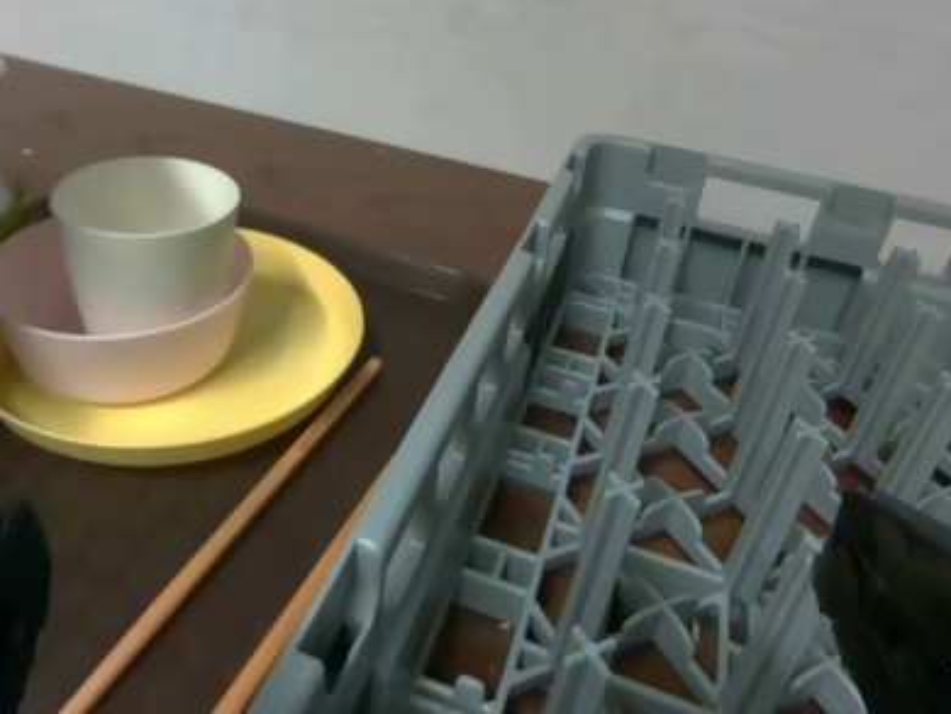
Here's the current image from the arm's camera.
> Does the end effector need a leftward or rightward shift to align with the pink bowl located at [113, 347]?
left
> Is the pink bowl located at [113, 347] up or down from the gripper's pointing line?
down
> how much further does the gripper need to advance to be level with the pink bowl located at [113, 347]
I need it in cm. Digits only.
20.4
